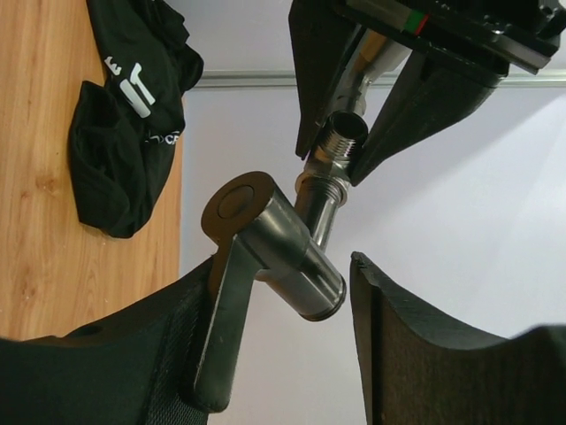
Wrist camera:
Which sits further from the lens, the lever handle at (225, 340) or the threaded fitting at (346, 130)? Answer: The threaded fitting
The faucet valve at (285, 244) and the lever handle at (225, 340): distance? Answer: 38 mm
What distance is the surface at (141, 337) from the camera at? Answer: 77 mm
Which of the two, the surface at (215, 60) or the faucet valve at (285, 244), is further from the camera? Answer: The surface at (215, 60)
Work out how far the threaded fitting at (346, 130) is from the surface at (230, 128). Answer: 679 mm
